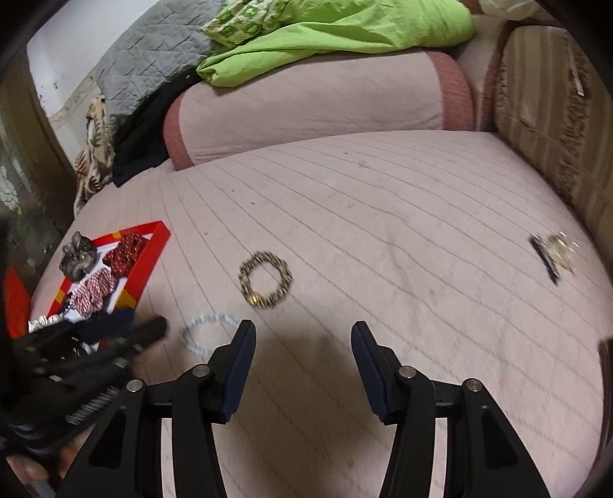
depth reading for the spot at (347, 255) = 226 mm
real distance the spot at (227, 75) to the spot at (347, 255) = 467 mm
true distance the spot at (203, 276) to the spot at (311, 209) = 150 mm
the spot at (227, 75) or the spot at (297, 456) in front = The spot at (297, 456)
